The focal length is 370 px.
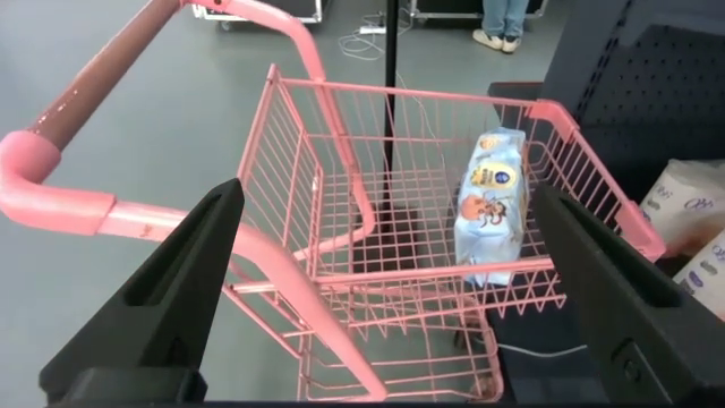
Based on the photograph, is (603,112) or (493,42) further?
(493,42)

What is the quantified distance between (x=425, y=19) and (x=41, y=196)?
2.51 meters

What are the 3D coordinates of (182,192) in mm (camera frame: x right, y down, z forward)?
(-690, -70, 1472)

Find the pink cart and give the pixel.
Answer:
(453,99)

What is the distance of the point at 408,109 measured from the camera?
5.821 ft

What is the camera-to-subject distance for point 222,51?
2.17m

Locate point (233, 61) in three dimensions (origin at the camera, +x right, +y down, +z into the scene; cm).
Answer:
(-70.1, -83.4, 210.5)

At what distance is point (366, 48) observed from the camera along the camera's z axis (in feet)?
7.41

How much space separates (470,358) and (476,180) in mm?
625

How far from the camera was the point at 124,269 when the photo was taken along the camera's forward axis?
1244 millimetres

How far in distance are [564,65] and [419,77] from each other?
1.46 m

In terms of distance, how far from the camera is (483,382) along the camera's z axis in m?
0.90

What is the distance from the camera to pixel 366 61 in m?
2.16

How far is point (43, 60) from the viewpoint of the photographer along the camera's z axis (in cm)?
214.3

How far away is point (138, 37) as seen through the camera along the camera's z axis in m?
0.40

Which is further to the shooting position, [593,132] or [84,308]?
[84,308]

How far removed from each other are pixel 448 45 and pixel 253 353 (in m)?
1.97

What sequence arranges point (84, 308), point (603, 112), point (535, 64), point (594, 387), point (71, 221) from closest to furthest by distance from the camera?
point (71, 221) → point (603, 112) → point (594, 387) → point (84, 308) → point (535, 64)
